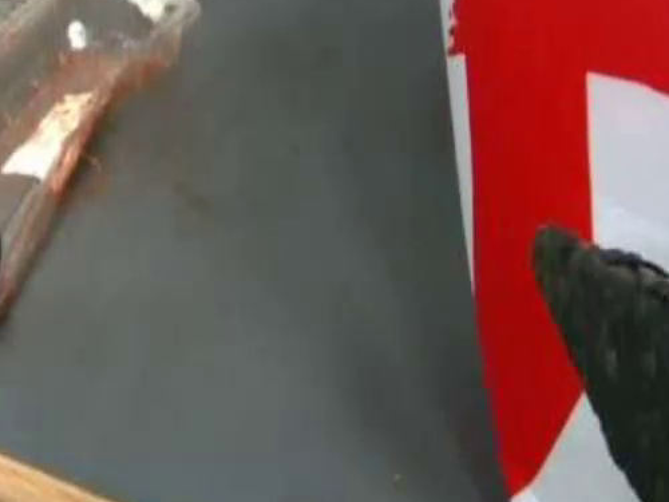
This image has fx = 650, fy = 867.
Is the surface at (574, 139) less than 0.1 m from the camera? No.
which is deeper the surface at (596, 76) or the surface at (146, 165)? The surface at (146, 165).
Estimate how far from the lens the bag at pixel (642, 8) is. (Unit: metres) 0.135 m.
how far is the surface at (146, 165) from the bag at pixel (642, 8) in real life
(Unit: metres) 0.261 m.
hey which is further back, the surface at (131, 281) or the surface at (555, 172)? The surface at (131, 281).
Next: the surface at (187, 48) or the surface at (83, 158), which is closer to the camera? The surface at (83, 158).
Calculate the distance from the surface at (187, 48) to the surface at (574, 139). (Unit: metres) 0.306 m.
